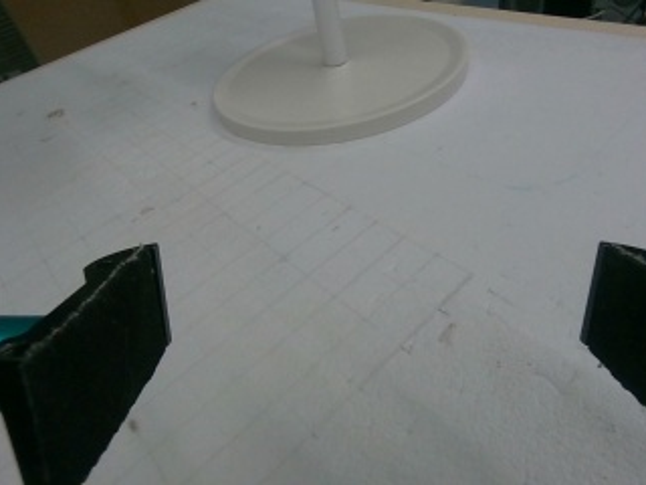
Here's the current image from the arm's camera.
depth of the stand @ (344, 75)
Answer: 34.0 centimetres.
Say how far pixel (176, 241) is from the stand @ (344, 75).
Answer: 18.6 centimetres.
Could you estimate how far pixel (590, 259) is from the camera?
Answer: 18.7 centimetres.
